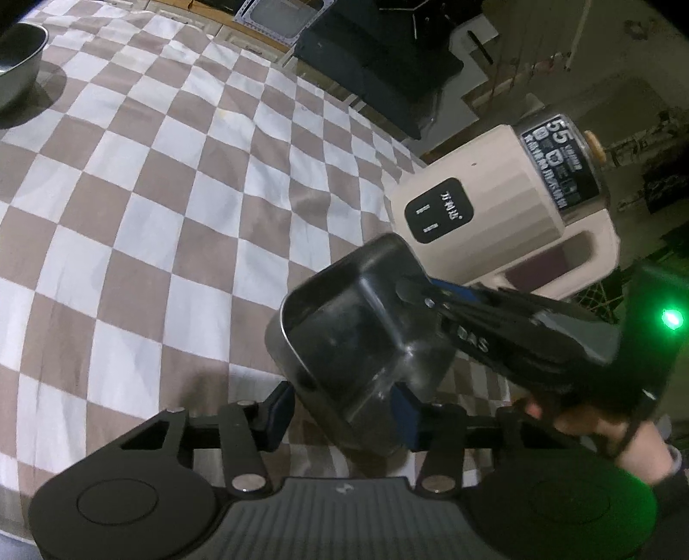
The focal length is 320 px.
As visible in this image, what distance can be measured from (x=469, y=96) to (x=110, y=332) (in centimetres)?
221.1

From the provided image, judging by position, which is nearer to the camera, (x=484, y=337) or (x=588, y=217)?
(x=484, y=337)

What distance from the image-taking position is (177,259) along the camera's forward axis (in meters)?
0.166

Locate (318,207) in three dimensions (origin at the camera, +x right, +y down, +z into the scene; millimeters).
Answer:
(-21, -89, 258)

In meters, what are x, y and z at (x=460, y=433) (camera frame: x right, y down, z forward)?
(0.034, 0.034, 0.084)

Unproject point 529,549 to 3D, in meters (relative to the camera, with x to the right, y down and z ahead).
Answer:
(0.032, 0.040, 0.037)

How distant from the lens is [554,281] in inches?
10.91

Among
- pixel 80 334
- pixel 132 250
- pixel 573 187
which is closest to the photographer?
pixel 80 334

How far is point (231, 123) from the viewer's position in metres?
0.221

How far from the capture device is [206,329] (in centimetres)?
16.7

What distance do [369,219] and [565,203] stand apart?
0.189 meters

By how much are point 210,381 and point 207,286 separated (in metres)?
0.055

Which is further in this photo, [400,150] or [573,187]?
[400,150]

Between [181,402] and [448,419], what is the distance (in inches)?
4.98

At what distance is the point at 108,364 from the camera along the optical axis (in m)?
0.125

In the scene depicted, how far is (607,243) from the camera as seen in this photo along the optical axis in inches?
8.87

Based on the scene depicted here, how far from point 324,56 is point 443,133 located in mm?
1054

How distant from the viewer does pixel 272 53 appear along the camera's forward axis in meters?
1.307

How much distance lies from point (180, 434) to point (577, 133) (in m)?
0.335

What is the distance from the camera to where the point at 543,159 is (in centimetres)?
21.8

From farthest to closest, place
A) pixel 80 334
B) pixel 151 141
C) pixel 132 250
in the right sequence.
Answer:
1. pixel 151 141
2. pixel 132 250
3. pixel 80 334

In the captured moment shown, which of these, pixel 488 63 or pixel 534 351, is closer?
pixel 534 351

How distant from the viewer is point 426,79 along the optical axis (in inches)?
56.89
